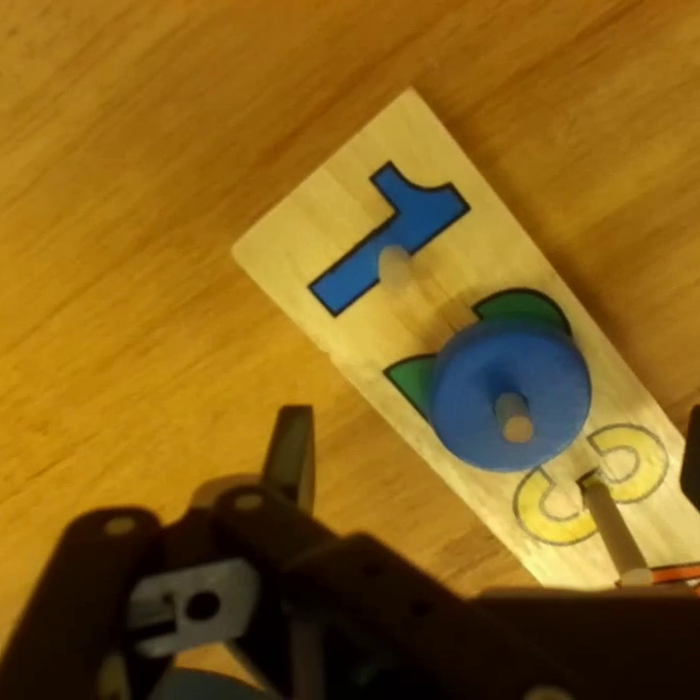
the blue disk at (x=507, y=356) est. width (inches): 1.4
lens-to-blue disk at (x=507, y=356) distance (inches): 6.3
